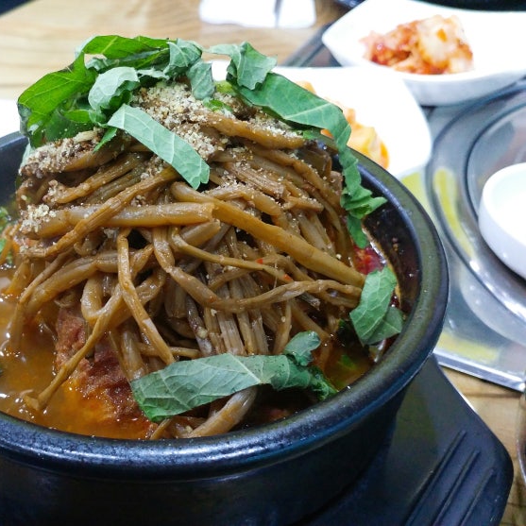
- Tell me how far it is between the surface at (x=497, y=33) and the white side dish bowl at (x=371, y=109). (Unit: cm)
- around 12.3 cm
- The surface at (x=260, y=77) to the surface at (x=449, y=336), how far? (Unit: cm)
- around 12.3 cm
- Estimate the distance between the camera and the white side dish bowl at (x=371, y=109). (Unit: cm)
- around 43.5 cm
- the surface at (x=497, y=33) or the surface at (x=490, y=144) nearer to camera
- the surface at (x=490, y=144)
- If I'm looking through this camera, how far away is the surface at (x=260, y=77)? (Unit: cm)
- around 27.6 cm
